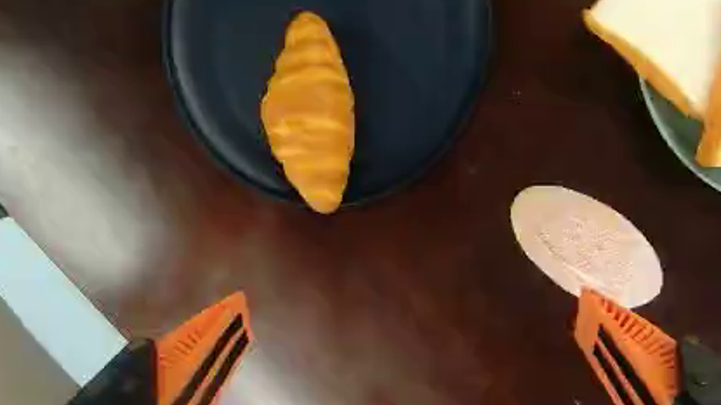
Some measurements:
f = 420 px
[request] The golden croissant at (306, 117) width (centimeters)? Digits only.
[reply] 6.5
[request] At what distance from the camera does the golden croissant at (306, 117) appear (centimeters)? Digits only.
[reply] 28.6
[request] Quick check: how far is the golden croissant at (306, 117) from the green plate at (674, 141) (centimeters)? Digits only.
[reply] 25.6
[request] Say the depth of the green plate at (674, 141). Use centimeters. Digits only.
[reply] 28.6
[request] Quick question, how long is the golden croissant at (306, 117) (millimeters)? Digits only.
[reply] 140
